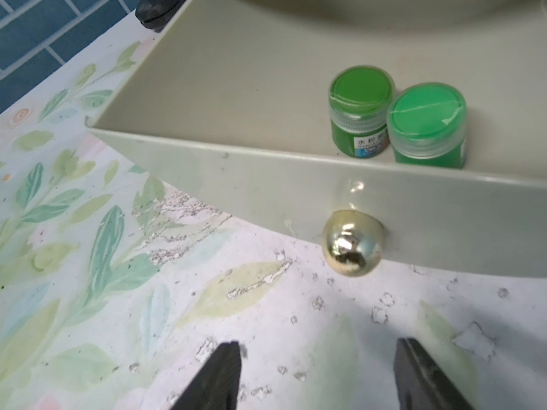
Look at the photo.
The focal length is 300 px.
Prompt: Is the breadth of the brass knob at (351, 246) smaller than 40 mm? Write 1 for yes and 0 for no.
Response: 1

Prompt: What depth does the camera see the brass knob at (351, 246) at?
Response: roughly 101 mm

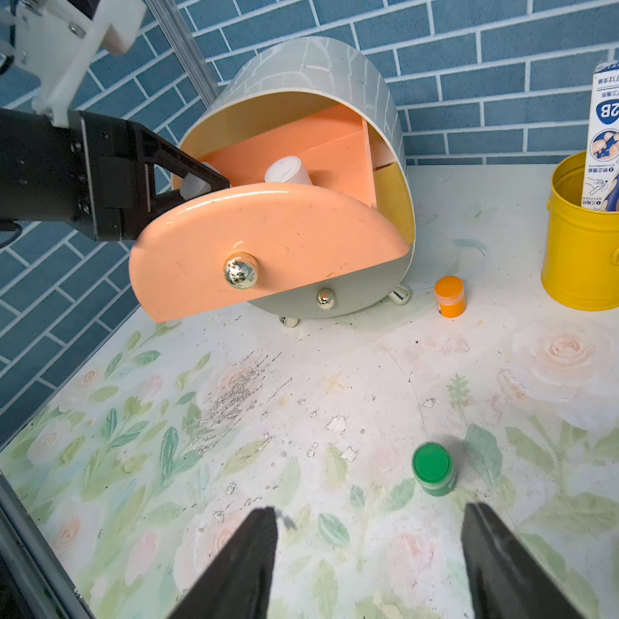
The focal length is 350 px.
Prompt: Is the breadth of the green jar at (433, 467) smaller than 20 mm? Write 1 for yes and 0 for no.
Response: 0

Prompt: What depth does the camera see the green jar at (433, 467) at?
Response: roughly 287 mm

